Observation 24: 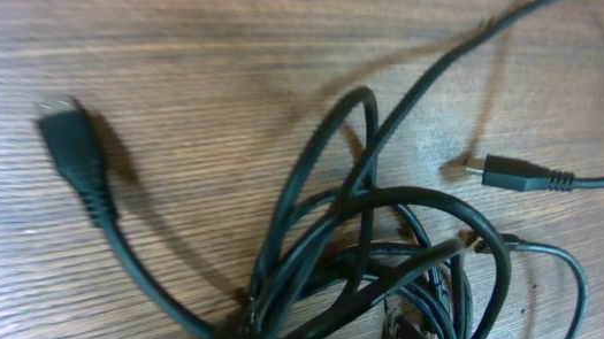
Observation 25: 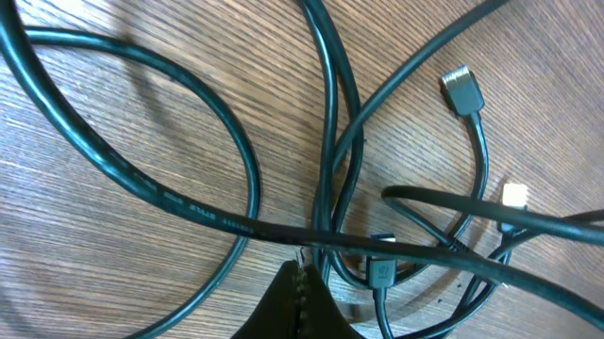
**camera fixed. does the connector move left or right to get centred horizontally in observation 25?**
left

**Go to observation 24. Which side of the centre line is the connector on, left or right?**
left

